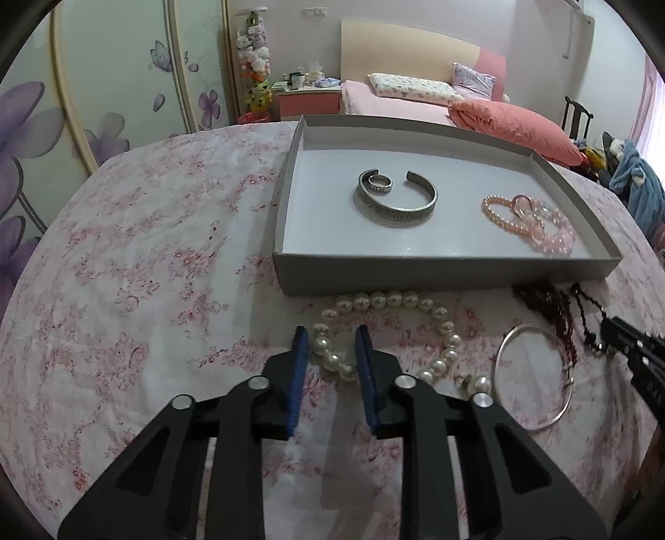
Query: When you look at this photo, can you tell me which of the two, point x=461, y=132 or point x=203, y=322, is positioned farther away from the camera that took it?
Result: Point x=461, y=132.
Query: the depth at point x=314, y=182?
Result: 0.214 m.
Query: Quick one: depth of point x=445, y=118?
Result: 1.217 m.
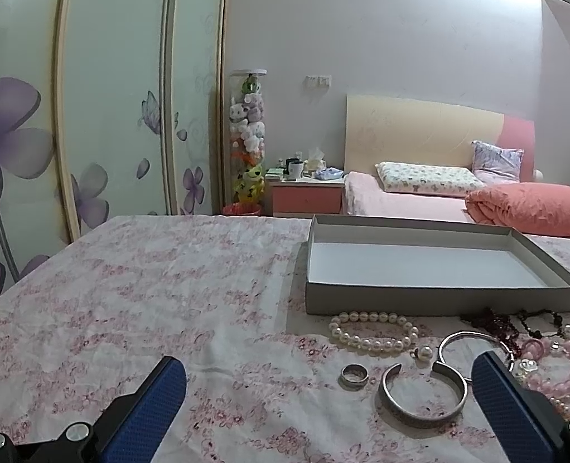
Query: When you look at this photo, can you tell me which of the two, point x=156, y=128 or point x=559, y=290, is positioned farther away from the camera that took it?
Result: Point x=156, y=128.
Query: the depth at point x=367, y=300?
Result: 0.309 m.
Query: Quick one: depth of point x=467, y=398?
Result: 0.206 m.
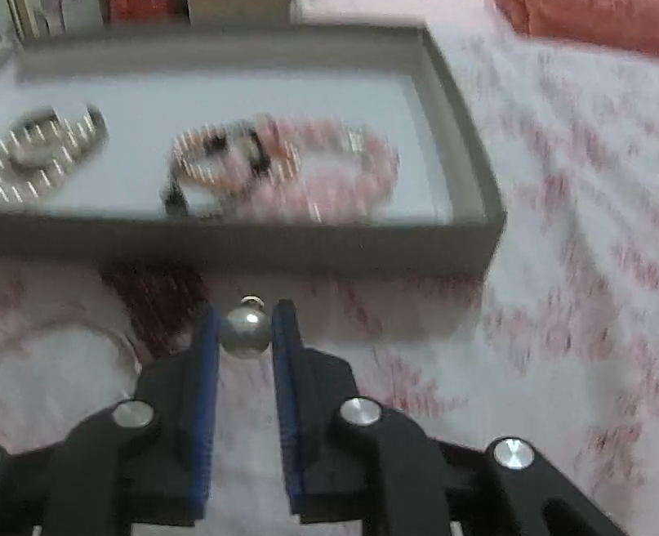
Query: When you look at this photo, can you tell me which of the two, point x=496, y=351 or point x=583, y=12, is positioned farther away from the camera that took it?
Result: Point x=583, y=12.
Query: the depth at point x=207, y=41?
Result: 0.332 m.
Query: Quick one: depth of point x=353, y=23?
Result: 0.330 m.
